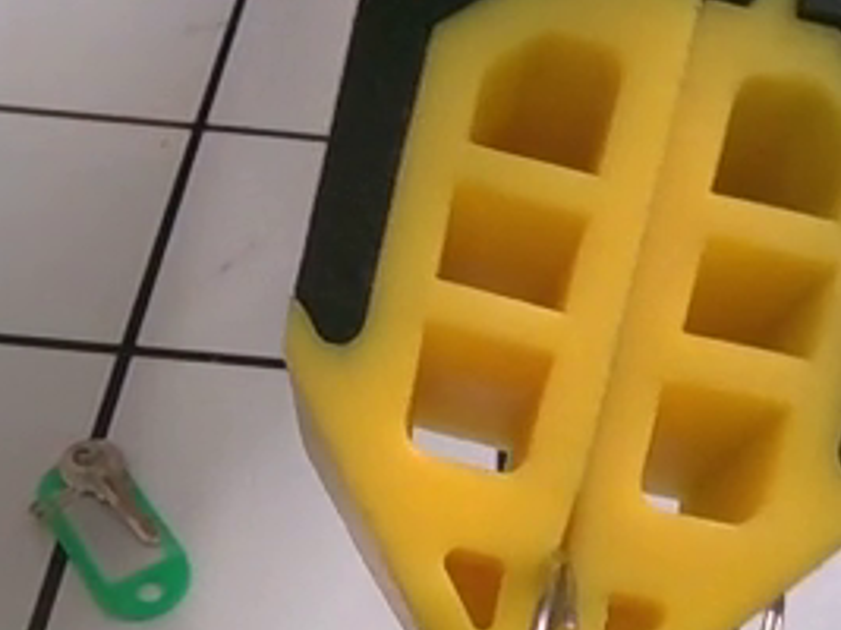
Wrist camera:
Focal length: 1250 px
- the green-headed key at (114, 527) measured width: 2.2 cm.
